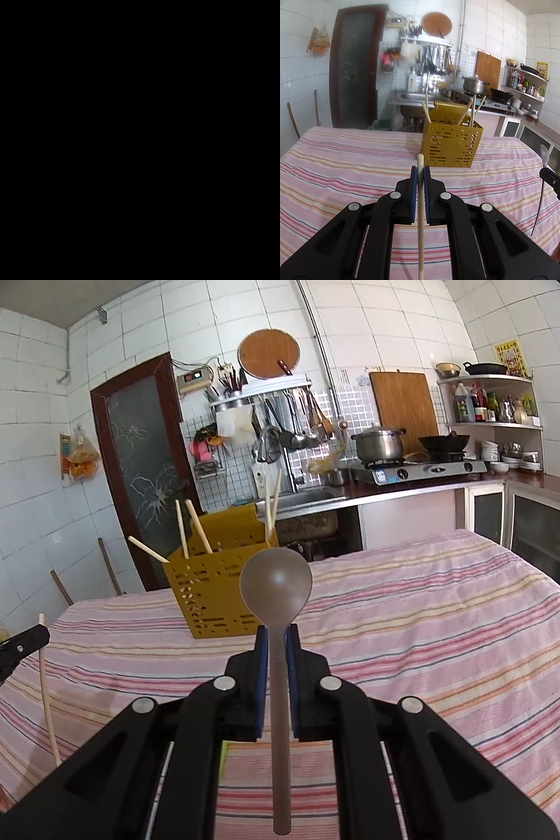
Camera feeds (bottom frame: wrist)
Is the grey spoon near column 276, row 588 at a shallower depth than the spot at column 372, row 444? Yes.
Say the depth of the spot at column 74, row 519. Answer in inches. About 55 in from the camera.
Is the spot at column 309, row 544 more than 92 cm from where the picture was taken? Yes.
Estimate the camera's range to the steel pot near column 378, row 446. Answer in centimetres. About 111 cm.
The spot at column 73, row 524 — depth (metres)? Roughly 1.38 m.
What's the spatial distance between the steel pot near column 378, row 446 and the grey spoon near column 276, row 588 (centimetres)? The distance is about 121 cm.
